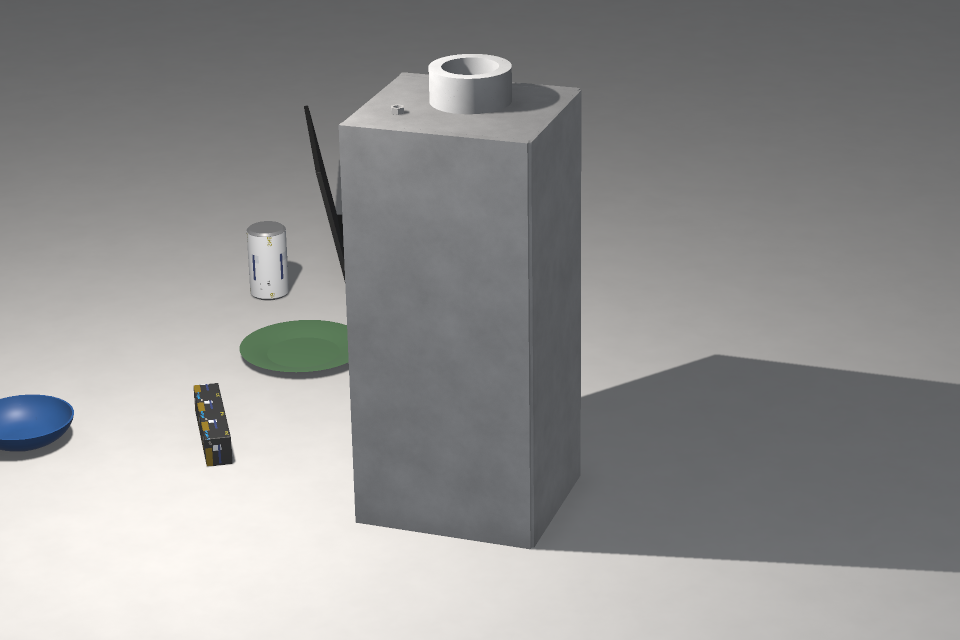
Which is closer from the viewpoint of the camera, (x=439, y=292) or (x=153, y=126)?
(x=439, y=292)

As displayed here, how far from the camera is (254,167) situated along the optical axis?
449.9 cm

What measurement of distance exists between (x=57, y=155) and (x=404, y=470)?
1.738 meters

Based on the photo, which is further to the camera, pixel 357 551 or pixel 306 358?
pixel 306 358

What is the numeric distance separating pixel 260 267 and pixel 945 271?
1.180 m

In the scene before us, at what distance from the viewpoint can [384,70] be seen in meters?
5.066

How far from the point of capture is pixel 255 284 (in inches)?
152.75

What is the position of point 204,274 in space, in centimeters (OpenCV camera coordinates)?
(-48.1, -8.0, 399.8)

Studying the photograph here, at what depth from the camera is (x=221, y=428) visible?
3.340 meters

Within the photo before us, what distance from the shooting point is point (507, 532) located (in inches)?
121.67

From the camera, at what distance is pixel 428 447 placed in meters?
3.079

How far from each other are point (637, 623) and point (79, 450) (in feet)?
3.091

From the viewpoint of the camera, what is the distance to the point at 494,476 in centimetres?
306.3

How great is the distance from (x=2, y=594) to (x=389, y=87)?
0.844 m

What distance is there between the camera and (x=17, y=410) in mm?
3463

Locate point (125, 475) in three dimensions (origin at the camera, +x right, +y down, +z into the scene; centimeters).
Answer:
(-51.2, 22.5, 330.6)
